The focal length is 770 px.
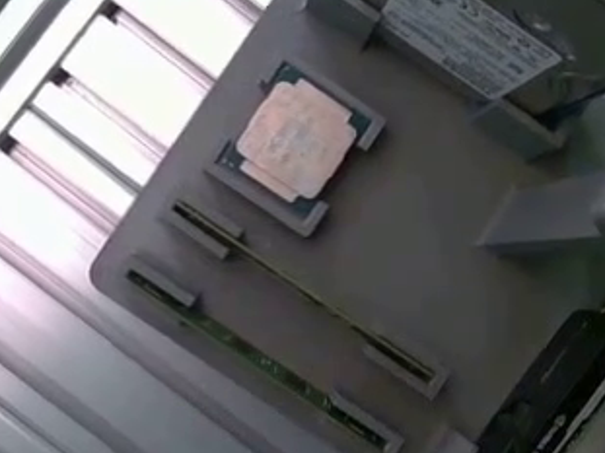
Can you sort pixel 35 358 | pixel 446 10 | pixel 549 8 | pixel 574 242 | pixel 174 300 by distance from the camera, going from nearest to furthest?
pixel 549 8
pixel 574 242
pixel 446 10
pixel 174 300
pixel 35 358

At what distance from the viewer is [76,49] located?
36.0 cm

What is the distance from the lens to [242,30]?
365 mm

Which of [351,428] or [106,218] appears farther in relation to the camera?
[106,218]

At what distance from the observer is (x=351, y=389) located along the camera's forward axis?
351 millimetres

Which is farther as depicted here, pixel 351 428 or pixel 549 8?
pixel 351 428

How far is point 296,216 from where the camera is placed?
13.58 inches

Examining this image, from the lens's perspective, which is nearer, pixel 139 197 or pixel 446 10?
pixel 446 10

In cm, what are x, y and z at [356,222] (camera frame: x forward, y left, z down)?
(35.6, -2.5, -0.2)

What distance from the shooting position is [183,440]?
354mm

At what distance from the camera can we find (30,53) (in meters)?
0.361

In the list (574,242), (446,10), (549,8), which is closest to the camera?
(549,8)

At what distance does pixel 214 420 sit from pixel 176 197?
0.108m

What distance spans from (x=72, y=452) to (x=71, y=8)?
0.687ft

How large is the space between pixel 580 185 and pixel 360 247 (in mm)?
106

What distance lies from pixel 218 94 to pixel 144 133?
3.9cm

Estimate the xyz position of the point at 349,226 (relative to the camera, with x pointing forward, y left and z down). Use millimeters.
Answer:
(355, -21, 0)

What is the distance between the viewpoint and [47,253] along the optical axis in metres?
0.354

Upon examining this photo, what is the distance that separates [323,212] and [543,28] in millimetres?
128

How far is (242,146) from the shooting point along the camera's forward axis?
0.342m

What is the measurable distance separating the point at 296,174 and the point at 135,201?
0.076 m

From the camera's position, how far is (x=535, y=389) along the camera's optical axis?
0.314 metres

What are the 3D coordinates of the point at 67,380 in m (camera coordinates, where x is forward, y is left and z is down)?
(0.352, 0.111, 0.072)
